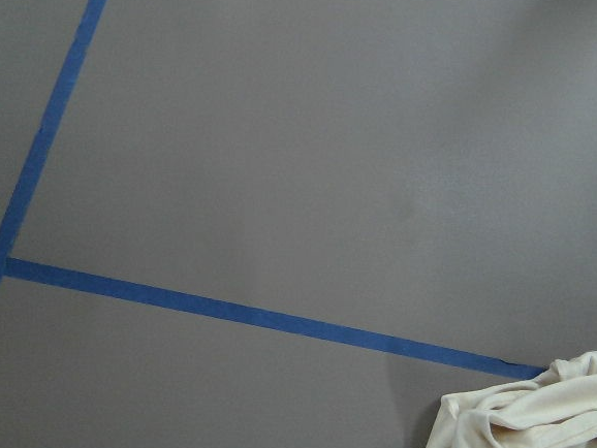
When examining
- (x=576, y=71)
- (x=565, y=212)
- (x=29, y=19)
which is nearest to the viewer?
(x=29, y=19)

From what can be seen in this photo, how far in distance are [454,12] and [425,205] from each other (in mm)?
164

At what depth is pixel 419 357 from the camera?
287mm

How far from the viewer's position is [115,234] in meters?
0.27

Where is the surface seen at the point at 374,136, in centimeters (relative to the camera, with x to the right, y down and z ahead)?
(5.1, -5.9, 32.4)

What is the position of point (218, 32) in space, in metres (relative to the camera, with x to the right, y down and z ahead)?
(-0.053, -0.126, 0.321)

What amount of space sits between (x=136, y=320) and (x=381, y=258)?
148mm

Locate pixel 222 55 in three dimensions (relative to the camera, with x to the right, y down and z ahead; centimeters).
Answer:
(-4.9, -11.0, 31.6)

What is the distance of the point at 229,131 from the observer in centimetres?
30.2

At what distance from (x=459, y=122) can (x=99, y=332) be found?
0.885ft

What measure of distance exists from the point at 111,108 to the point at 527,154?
284 mm

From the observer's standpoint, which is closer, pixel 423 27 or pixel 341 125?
pixel 341 125

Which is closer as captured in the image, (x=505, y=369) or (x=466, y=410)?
(x=466, y=410)

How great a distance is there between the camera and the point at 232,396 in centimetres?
25.9

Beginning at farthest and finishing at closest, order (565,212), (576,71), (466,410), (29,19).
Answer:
(576,71) → (565,212) → (29,19) → (466,410)

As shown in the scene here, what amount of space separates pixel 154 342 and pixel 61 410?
0.176 feet

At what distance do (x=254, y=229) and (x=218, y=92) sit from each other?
9.3 cm

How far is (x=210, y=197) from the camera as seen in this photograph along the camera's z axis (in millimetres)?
287

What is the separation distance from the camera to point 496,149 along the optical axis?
0.34 meters

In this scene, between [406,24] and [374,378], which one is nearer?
[374,378]

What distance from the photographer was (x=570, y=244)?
13.12 inches

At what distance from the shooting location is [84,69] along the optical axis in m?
0.29

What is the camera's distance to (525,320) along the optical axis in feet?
1.02
